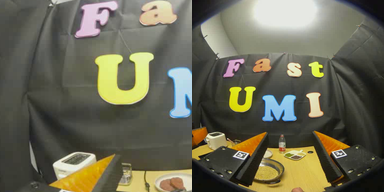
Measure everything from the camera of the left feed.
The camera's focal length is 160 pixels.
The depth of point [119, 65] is 956 millimeters.
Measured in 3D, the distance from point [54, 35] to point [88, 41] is 320 millimeters.
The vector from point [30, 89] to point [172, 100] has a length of 957 millimeters.
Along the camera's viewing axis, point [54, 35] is 1150 millimeters out.
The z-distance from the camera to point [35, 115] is 1045 millimeters.
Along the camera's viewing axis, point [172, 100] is 813 millimeters out.
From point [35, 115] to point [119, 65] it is 686 millimeters.
